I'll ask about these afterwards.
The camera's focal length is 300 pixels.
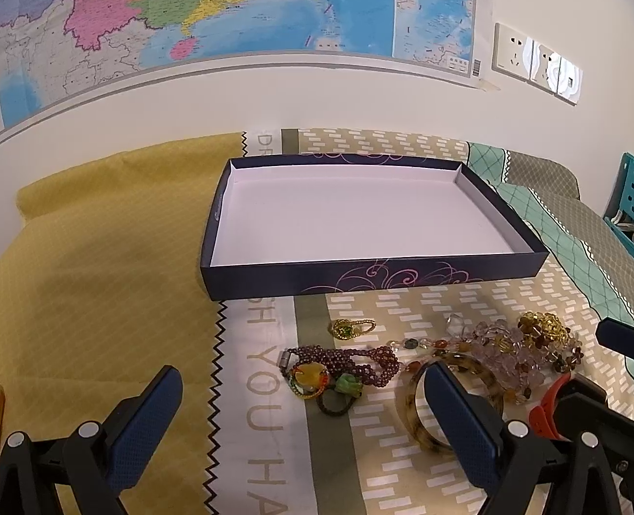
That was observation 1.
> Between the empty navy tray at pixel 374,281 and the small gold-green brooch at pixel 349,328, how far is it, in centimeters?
4.0
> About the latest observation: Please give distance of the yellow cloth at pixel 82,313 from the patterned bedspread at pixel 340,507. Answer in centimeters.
22.6
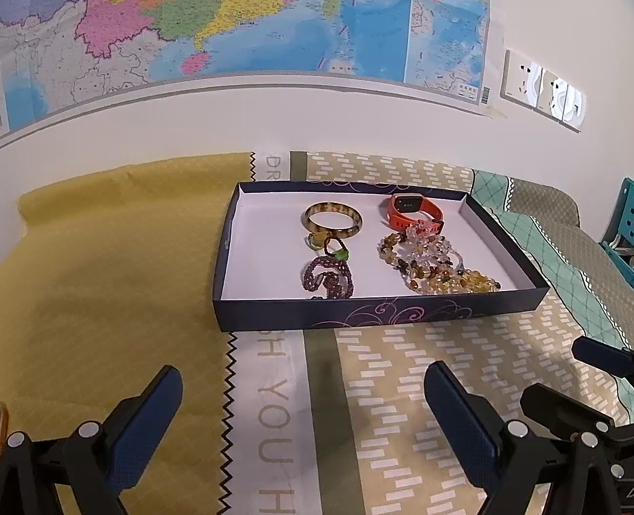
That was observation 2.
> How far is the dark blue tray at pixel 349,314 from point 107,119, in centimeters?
41.3
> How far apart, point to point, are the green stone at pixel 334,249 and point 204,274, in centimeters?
12.1
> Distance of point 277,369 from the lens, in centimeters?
18.0
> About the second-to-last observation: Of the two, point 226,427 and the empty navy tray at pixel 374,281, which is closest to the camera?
point 226,427
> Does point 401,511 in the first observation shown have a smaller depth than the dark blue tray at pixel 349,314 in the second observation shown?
Yes.
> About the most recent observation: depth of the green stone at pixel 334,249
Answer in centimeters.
28.2
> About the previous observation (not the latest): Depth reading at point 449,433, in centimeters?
8.2
